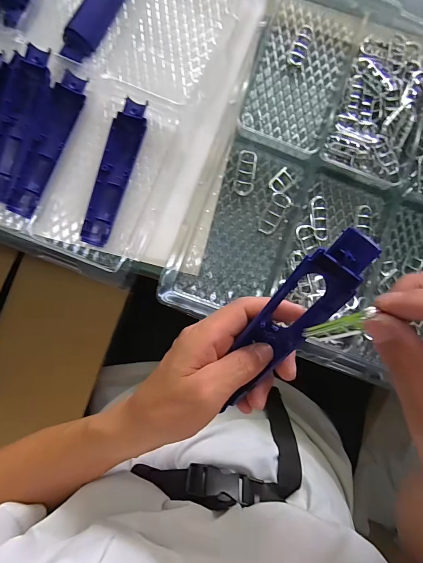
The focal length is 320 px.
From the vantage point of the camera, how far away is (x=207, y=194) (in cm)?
35.0

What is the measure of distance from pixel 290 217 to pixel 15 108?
33.0 cm

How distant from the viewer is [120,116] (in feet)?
1.16

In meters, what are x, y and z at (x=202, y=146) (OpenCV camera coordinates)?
(-0.011, -0.165, 0.390)

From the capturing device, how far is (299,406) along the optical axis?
491 millimetres

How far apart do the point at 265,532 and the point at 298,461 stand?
91 millimetres

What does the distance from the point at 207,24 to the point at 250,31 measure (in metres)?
0.05

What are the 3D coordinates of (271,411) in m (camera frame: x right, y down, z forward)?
(0.076, 0.163, 0.399)

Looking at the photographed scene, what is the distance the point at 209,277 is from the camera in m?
0.36

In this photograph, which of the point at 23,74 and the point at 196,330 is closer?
the point at 196,330

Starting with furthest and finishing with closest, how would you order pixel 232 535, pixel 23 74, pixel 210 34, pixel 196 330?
pixel 210 34 > pixel 23 74 > pixel 232 535 > pixel 196 330

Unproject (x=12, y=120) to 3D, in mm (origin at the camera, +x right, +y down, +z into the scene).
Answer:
(-218, -176, 350)

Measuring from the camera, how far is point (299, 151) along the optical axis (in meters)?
0.38

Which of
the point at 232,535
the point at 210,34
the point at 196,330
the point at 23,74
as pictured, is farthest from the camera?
the point at 210,34

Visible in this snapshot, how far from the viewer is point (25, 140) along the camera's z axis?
0.34m

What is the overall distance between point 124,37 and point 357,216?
34.9cm

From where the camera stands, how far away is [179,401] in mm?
217

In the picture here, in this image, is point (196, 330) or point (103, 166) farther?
point (103, 166)

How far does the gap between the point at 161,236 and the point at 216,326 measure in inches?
6.93

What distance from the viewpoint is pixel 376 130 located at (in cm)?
39.0

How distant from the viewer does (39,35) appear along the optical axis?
369 mm

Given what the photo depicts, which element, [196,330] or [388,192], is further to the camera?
[388,192]
